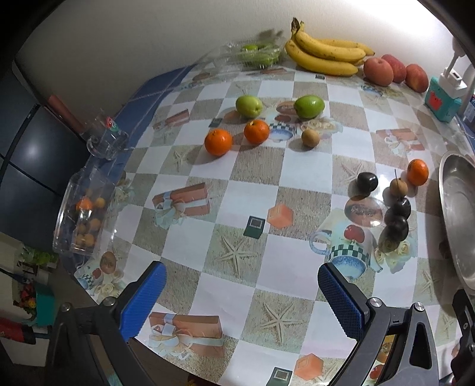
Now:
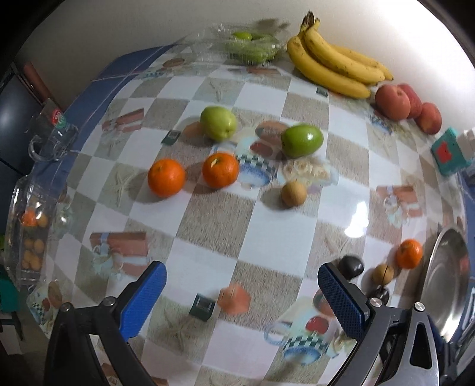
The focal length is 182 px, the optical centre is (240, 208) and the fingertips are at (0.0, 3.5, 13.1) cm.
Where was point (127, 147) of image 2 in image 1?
[180, 134]
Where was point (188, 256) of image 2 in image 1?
[240, 190]
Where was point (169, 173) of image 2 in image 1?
[221, 135]
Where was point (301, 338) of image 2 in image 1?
[343, 247]
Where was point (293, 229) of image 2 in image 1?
[316, 161]
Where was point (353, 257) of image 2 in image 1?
[368, 172]
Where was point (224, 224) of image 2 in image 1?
[265, 165]
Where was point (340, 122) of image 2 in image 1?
[337, 93]
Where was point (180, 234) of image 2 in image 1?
[233, 177]
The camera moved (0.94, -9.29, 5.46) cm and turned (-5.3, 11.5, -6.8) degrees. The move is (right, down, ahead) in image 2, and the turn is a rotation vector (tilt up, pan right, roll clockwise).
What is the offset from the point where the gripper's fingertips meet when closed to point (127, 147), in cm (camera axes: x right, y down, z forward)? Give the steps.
In image 1: (180, 134)
Lens distortion: large, but it mostly cancels out here
Without the rotation = (180, 134) rotated by (5.3, -11.5, 6.8) degrees = (144, 96)
Disparity in y = 96 - 147 = -51 px
Pixels from centre = 96 - 208 = -112 px
Depth = (focal length * move down - pixels from centre * move ahead) / disparity = (182 * (-9.29) - (-112) * 5.46) / (-51) = (-1690.78 - (-611.52)) / (-51) = -1079.26 / (-51) = 21.2 cm
Right of the camera ~ -16.1 cm
Down from the camera ~ -8.8 cm
Offset = (right, down, depth) - fingertips = (-16.1, -8.8, 21.2) - (0.0, 3.5, 13.1) = (-16.1, -12.3, 8.1) cm
Between the fingers? no
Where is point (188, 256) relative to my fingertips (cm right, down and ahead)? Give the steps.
In image 1: (240, 190)
Lens distortion: small
Without the rotation = (240, 190) rotated by (5.3, -11.5, 6.8) degrees = (206, 170)
Disparity in y = 170 - 256 = -86 px
Pixels from centre = 170 - 208 = -38 px
Depth = (focal length * move down - pixels from centre * move ahead) / disparity = (182 * (-9.29) - (-38) * 5.46) / (-86) = (-1690.78 - (-207.48)) / (-86) = -1483.3 / (-86) = 17.2 cm
Right of the camera ~ -5.2 cm
Down from the camera ~ 4.8 cm
Offset = (right, down, depth) - fingertips = (-5.2, 4.8, 17.2) - (0.0, 3.5, 13.1) = (-5.2, 1.3, 4.1) cm
Between the fingers? no
